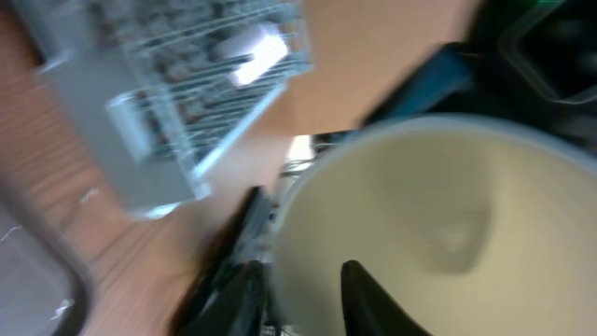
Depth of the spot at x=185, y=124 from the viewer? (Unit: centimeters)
39.9cm

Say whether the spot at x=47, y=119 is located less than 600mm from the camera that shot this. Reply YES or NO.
YES

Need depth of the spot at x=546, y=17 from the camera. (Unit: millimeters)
128mm

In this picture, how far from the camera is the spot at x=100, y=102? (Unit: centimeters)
25.0cm

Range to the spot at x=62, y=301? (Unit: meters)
0.250m

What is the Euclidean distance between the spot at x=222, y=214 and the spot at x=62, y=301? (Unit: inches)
9.9in

